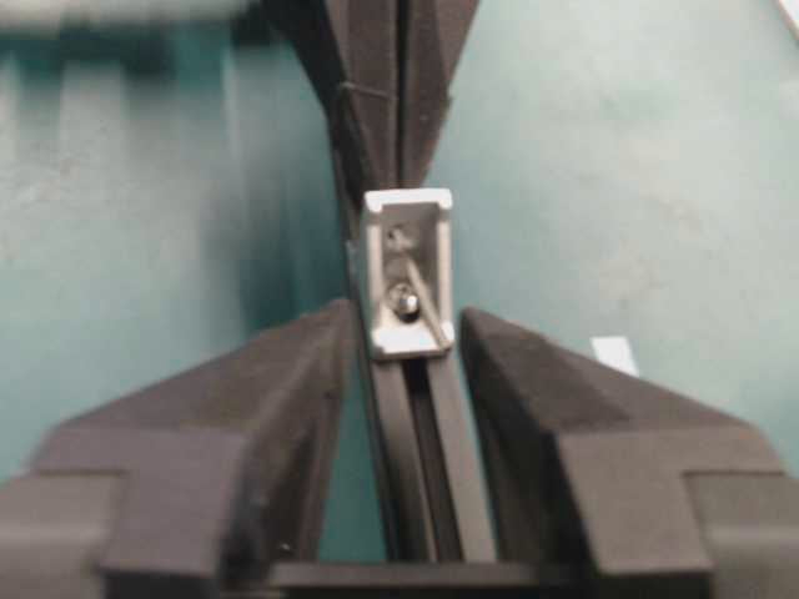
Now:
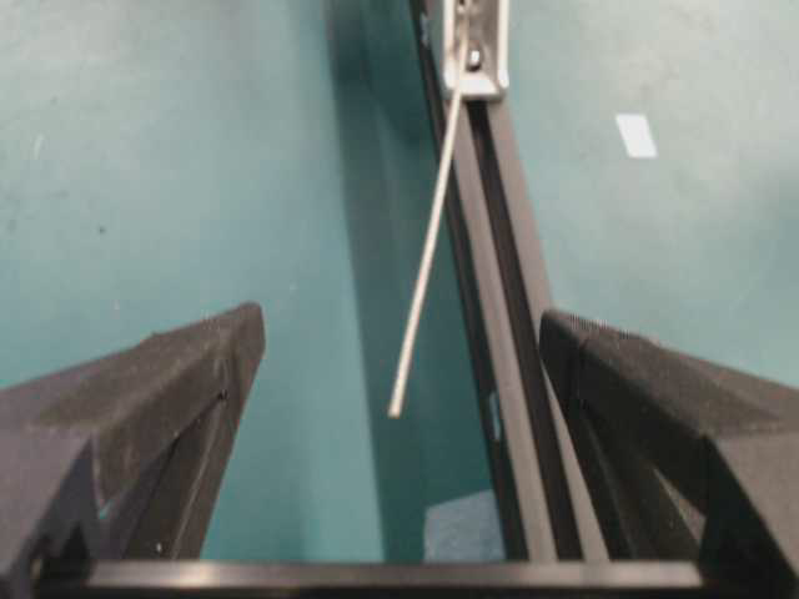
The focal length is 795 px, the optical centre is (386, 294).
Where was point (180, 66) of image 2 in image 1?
[63, 302]
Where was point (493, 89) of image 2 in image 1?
[434, 344]
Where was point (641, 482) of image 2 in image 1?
on the gripper
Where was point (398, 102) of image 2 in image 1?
hidden
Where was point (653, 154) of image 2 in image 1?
hidden
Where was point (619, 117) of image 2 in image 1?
[595, 341]
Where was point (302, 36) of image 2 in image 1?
[215, 256]
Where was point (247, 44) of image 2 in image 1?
[148, 269]
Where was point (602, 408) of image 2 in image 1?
on the gripper
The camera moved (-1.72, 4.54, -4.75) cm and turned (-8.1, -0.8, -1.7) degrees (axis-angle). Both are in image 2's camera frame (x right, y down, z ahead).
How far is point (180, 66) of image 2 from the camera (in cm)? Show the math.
Same point in image 1: (63, 302)
Lens distortion: small
With the camera's turn undone = (63, 302) rotated by (8.1, 0.8, 1.7) degrees = (74, 180)
Disparity in y = 180 − 66 = 114 px
Pixels from centre = 180 − 294 = -114 px
Depth = (focal length × move down − pixels from centre × move ahead) ÷ disparity = (795 × 4.54 − (-114) × (-4.75)) ÷ 114 = (3609.3 − 541.5) ÷ 114 = 3067.8 ÷ 114 = 26.9 cm
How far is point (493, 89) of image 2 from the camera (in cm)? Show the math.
Same point in image 1: (434, 344)
Lens distortion: small
With the camera's turn undone = (434, 344) rotated by (8.1, 0.8, 1.7) degrees = (445, 233)
Disparity in y = 233 − 89 = 144 px
Pixels from centre = 233 − 294 = -61 px
Depth = (focal length × move down − pixels from centre × move ahead) ÷ disparity = (795 × 4.54 − (-61) × (-4.75)) ÷ 144 = (3609.3 − 289.75) ÷ 144 = 3319.55 ÷ 144 = 23.1 cm
